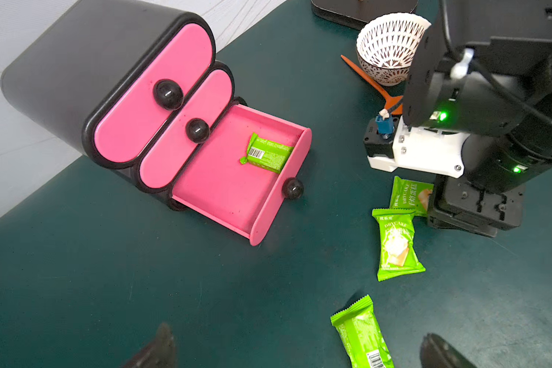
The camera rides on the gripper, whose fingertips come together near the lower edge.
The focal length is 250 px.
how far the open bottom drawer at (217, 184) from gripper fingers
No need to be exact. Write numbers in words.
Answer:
Twelve inches.
